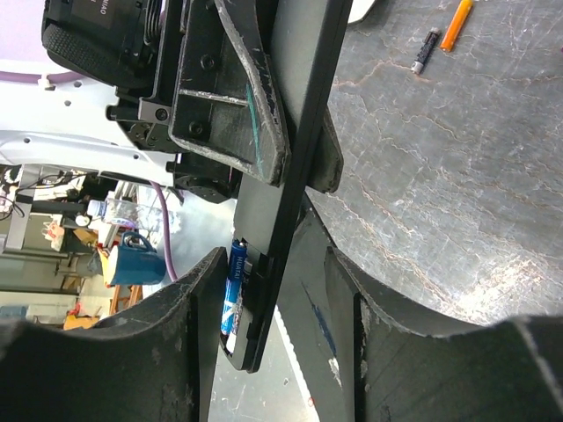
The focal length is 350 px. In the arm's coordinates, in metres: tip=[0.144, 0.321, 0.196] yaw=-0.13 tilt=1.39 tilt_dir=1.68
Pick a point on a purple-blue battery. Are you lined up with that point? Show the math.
Purple-blue battery: pixel (237, 257)
Where the gripper would land, going straight down: (274, 253)
Gap right in the image ≈ -0.004 m
Gap up in the image ≈ -0.003 m
Image right, in the arm's axes = (cos(yaw), sin(yaw)) = (cos(-0.13), sin(-0.13)) = (0.992, -0.130)
Image up, in the arm's axes = (-sin(yaw), cos(yaw)) = (0.130, 0.992)
Move = gap right · image right + gap up · image up = -0.004 · (0.992, -0.130) + (-0.003) · (0.130, 0.992) = (-0.004, -0.002) m
Goal = tip + move = (0.144, 0.321) + (-0.004, -0.002) = (0.140, 0.319) m
Length of the move = √((-0.004)² + (-0.002)²) = 0.004 m
Lined up (within 0.02 m)? 0.004 < 0.02, so yes
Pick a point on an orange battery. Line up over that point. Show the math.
Orange battery: pixel (464, 15)
Where the gripper would land, going straight down: (274, 253)
Gap right in the image ≈ 0.050 m
Gap up in the image ≈ 0.234 m
Image right, in the arm's axes = (cos(yaw), sin(yaw)) = (cos(-0.13), sin(-0.13)) = (0.992, -0.130)
Image up, in the arm's axes = (-sin(yaw), cos(yaw)) = (0.130, 0.992)
Move = gap right · image right + gap up · image up = 0.050 · (0.992, -0.130) + 0.234 · (0.130, 0.992) = (0.080, 0.226) m
Goal = tip + move = (0.144, 0.321) + (0.080, 0.226) = (0.224, 0.547) m
Length of the move = √(0.080² + 0.226²) = 0.240 m
Already lined up (within 0.02 m)? 0.240 ≥ 0.02, so no
